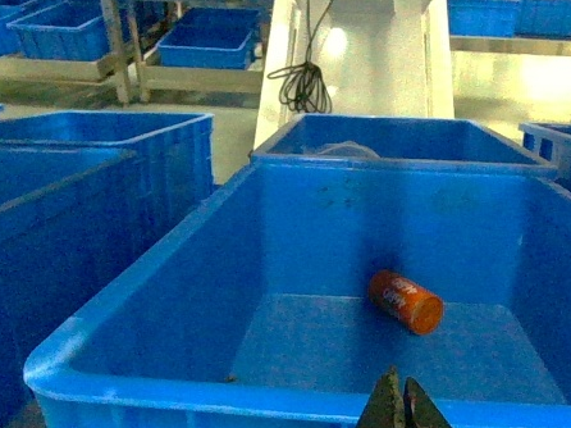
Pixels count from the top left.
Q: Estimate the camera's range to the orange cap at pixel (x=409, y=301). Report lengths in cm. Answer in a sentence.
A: From the viewpoint of this photo, the orange cap at pixel (x=409, y=301) is 53.1 cm away.
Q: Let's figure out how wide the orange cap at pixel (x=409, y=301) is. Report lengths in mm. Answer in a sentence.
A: The span of the orange cap at pixel (x=409, y=301) from edge to edge is 40 mm.
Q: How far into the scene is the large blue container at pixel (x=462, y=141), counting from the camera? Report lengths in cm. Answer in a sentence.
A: Looking through the camera, the large blue container at pixel (x=462, y=141) is about 98.2 cm away.
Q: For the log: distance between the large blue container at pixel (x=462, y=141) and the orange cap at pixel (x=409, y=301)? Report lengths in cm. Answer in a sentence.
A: Between the large blue container at pixel (x=462, y=141) and the orange cap at pixel (x=409, y=301), the distance is 55.4 cm.
